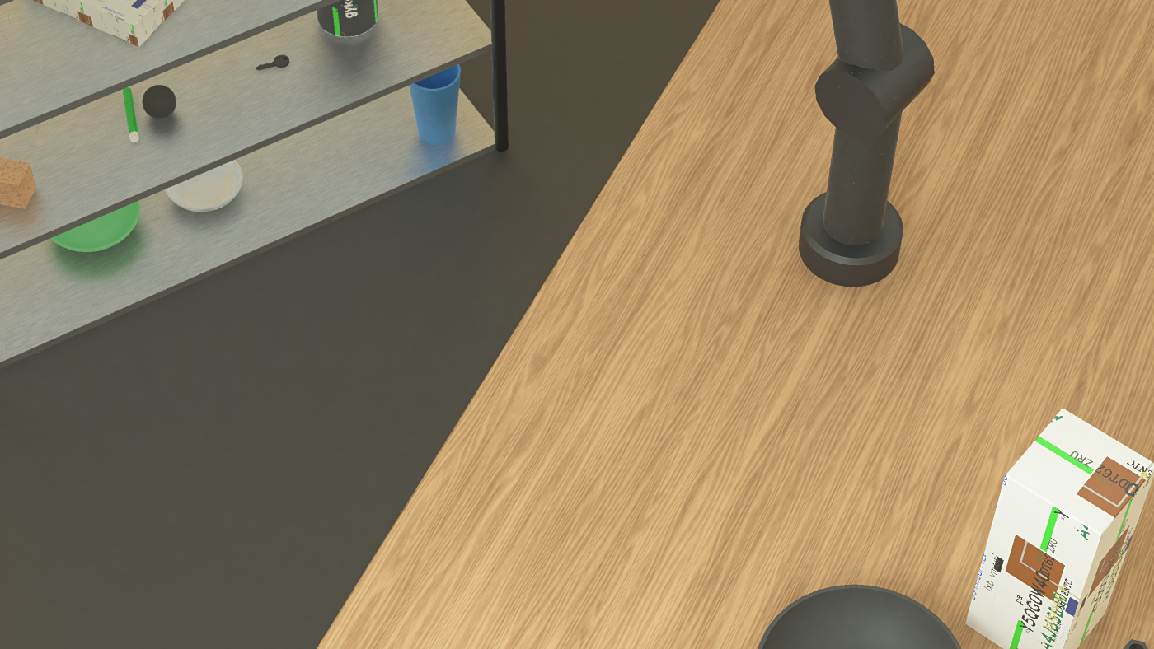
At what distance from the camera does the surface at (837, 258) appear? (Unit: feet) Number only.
6.0
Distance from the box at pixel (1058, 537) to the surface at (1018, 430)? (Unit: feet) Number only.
0.8
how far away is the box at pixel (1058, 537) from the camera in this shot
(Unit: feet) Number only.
5.0
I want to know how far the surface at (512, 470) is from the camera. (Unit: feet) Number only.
5.7
